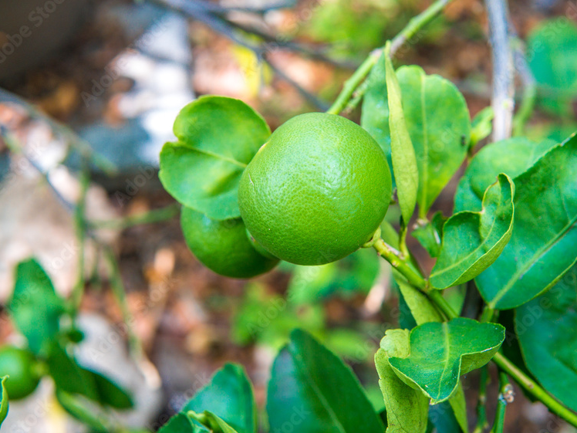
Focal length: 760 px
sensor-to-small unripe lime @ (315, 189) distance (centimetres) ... 20.4
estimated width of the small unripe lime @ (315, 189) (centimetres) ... 4.2
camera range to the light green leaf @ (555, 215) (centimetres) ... 22.6
